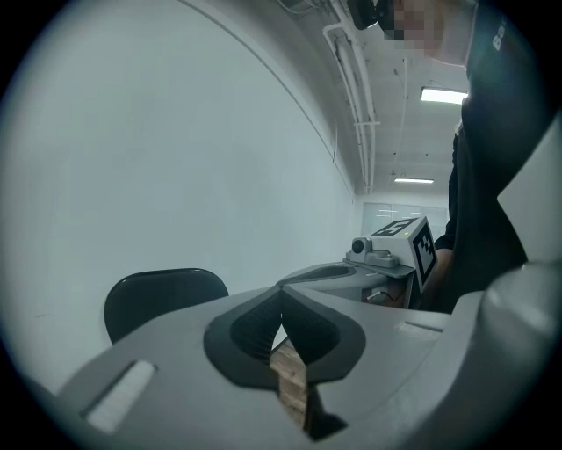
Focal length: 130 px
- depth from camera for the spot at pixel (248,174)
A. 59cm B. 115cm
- A
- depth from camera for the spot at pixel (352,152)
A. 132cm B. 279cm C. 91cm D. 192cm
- B
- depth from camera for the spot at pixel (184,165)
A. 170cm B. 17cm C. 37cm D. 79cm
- C
